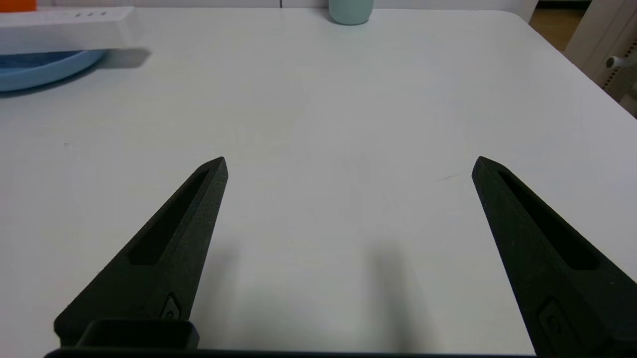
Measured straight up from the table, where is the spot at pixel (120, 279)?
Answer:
11.7 centimeters.
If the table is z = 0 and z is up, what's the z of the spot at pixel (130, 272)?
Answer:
11.7 centimeters.
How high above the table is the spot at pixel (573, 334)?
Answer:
11.1 centimeters.
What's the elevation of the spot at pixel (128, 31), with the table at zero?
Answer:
4.9 centimeters.
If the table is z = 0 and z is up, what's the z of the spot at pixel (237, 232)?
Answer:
0.0 centimeters.
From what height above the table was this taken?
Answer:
18.1 centimeters.
